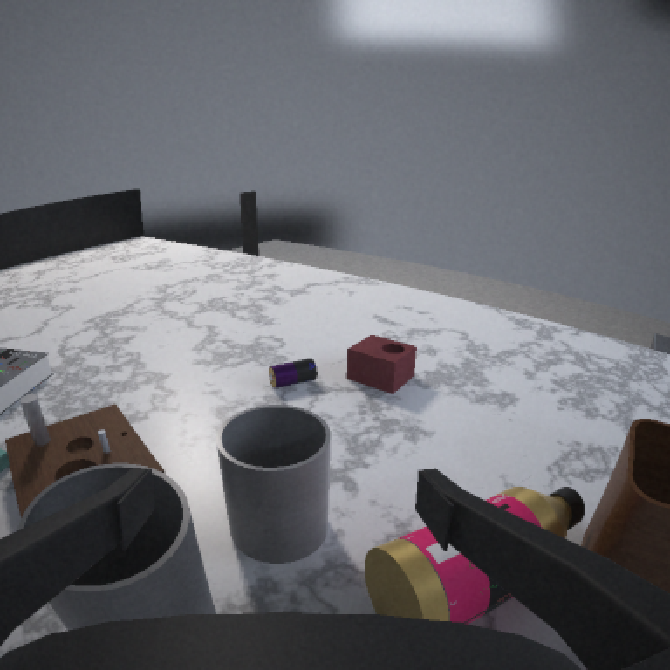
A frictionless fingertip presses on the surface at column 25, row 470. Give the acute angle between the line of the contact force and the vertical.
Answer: Approximately 0 deg.
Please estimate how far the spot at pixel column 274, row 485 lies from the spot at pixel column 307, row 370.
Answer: Approximately 10.2 inches.
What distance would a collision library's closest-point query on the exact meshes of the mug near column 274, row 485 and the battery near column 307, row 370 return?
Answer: Approximately 5.2 inches.
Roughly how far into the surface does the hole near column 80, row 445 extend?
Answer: Approximately 0.3 inches.
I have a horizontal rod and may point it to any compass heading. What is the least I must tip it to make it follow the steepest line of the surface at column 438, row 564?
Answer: Approximately 14 deg.
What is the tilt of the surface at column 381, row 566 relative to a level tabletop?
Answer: Approximately 90 deg.
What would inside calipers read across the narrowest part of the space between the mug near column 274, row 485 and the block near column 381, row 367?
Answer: Approximately 6.4 inches.
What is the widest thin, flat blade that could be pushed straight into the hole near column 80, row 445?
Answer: Approximately 1.0 inches.
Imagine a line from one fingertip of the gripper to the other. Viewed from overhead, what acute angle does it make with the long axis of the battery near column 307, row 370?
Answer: Approximately 21 deg.
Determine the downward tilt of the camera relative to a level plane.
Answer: Approximately 23 deg.
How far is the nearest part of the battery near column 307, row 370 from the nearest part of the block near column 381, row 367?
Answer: Approximately 1.4 inches.
